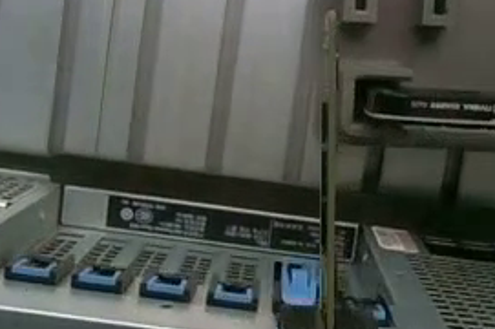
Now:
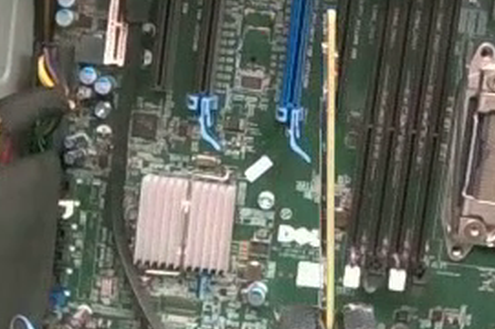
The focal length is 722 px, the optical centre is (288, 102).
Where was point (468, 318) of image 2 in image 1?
out of view
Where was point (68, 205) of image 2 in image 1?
out of view
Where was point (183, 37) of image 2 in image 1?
out of view
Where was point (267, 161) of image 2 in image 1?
out of view
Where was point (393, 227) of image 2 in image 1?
out of view
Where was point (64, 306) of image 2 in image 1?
out of view
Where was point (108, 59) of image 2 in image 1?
out of view
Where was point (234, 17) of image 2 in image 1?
out of view
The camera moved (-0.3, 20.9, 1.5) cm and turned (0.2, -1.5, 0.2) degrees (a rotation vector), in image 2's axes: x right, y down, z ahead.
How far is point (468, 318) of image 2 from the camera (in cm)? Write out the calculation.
Match in image 1: out of view, so can't triangulate
Estimated depth ≈ 34.5 cm
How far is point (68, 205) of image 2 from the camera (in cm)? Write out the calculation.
Match in image 1: out of view, so can't triangulate
Estimated depth ≈ 34.4 cm
